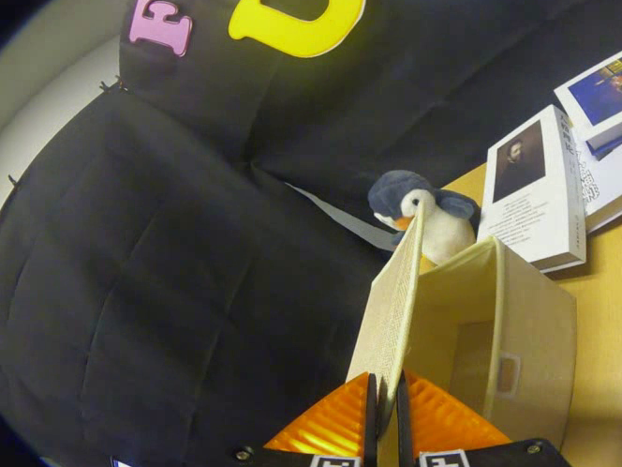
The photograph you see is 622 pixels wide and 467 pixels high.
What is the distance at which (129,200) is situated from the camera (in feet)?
3.13

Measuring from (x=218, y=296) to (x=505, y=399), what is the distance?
0.92 metres

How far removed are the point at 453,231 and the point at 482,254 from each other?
0.22 metres

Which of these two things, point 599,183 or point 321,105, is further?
point 321,105

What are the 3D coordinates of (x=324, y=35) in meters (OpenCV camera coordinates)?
(-0.004, -0.517, 0.566)

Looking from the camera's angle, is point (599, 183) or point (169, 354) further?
point (169, 354)

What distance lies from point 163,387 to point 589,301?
106.3 cm

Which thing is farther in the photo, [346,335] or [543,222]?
[346,335]

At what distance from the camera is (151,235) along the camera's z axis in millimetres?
942

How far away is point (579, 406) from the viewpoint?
0.17 metres

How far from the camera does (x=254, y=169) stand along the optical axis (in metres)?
1.16

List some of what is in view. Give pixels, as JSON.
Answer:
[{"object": "plush penguin", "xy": [426, 214]}]

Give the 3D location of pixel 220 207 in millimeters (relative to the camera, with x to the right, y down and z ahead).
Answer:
(-323, -105, 1058)

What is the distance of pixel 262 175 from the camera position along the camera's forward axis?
1.15 metres

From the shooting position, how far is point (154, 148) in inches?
41.07

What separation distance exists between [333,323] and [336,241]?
0.34 meters

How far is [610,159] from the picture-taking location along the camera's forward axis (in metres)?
0.22

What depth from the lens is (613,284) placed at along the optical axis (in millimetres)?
214
